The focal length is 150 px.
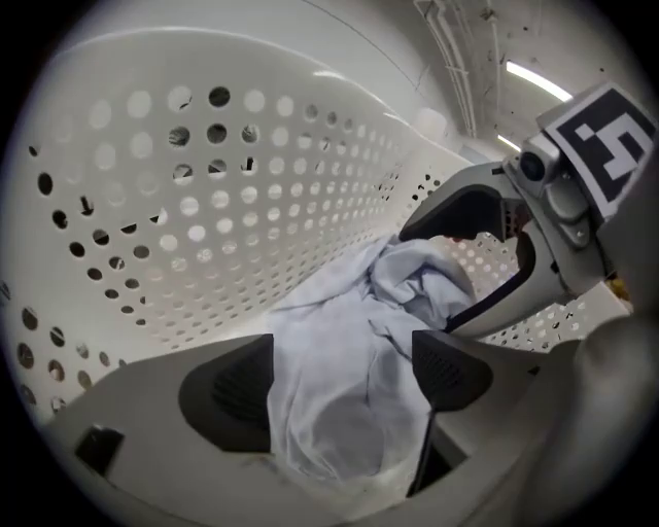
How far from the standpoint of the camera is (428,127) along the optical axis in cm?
38.2

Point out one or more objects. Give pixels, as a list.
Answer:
- laundry (330,372)
